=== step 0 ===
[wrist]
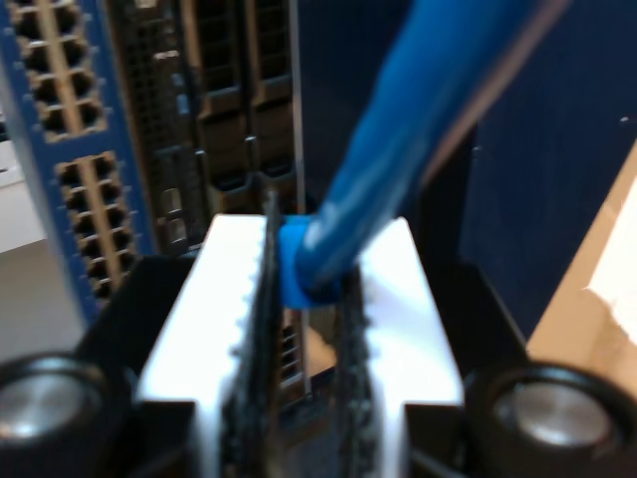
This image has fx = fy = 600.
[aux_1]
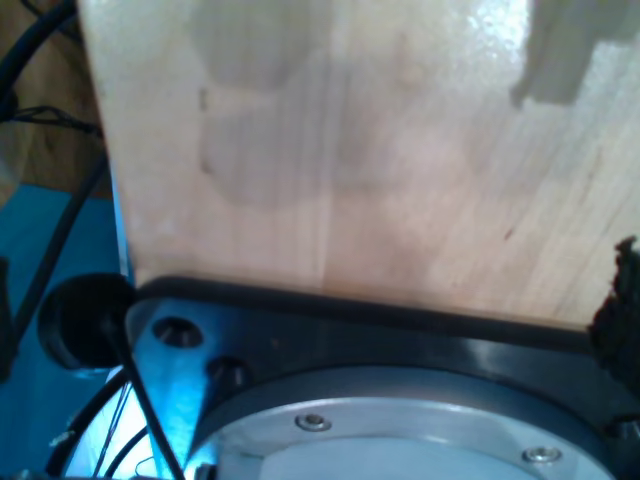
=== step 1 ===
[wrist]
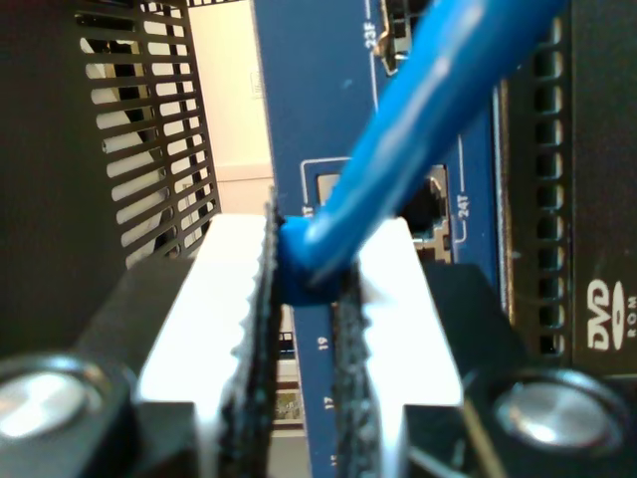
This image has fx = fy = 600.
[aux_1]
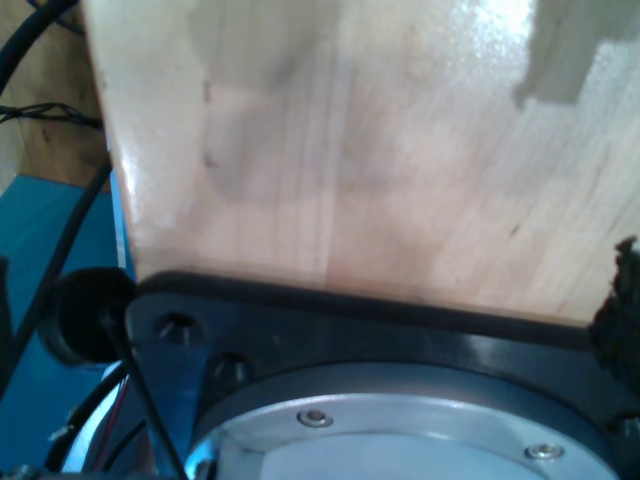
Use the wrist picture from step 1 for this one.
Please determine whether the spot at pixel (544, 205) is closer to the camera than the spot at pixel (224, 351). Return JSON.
{"estimate": false}
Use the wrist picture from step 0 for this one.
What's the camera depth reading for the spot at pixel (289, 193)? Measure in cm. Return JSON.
{"estimate_cm": 33.4}
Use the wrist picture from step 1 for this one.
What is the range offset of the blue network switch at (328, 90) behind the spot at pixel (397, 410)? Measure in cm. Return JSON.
{"estimate_cm": 6.3}
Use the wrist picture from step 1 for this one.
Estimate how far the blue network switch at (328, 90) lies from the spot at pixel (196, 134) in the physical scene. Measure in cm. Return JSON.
{"estimate_cm": 48.0}
